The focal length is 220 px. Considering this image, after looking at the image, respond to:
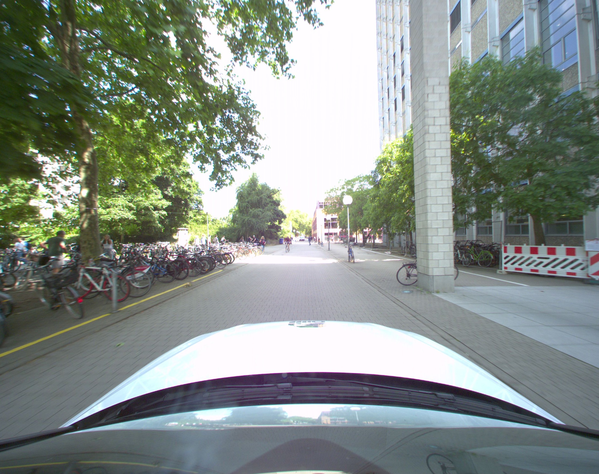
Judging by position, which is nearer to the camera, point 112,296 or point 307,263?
point 112,296

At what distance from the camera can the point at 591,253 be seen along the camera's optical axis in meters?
6.62

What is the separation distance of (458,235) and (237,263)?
20691 millimetres

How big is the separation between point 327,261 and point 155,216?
18484mm

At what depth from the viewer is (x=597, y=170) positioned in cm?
584

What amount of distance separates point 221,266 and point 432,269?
33.5 ft

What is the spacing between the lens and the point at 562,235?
1285 cm

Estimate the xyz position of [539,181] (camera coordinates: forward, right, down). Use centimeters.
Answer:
(642, 676, -154)

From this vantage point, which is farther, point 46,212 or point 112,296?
point 46,212

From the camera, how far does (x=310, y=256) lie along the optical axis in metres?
18.6

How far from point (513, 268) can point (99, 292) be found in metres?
13.0

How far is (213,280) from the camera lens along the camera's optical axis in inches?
325

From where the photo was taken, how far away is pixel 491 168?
25.5ft

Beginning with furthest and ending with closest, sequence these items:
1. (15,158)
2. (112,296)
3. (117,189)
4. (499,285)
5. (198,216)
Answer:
(198,216), (117,189), (499,285), (112,296), (15,158)

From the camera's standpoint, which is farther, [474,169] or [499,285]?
[474,169]

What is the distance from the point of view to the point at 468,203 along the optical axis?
27.0ft

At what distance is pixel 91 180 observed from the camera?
7.25 m

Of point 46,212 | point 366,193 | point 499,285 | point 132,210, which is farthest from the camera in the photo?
point 366,193

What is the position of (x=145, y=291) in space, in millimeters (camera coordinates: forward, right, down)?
(6558, -4623, 1594)

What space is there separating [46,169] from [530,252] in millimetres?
12565

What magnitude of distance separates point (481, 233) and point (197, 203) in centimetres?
4019

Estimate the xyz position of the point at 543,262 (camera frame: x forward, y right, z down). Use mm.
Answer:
(8579, 9193, 1015)

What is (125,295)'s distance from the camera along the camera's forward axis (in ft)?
20.0
